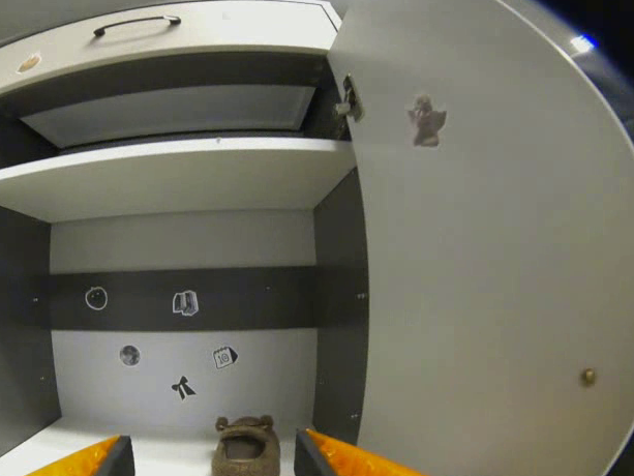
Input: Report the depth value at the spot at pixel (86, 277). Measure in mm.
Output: 498 millimeters
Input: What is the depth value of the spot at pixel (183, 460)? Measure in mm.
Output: 349 millimeters
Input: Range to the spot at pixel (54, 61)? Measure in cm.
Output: 27.4 centimeters
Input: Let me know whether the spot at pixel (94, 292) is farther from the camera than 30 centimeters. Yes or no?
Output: yes
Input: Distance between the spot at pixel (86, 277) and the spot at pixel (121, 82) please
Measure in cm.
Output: 40.6 centimeters
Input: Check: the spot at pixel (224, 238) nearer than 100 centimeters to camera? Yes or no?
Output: yes
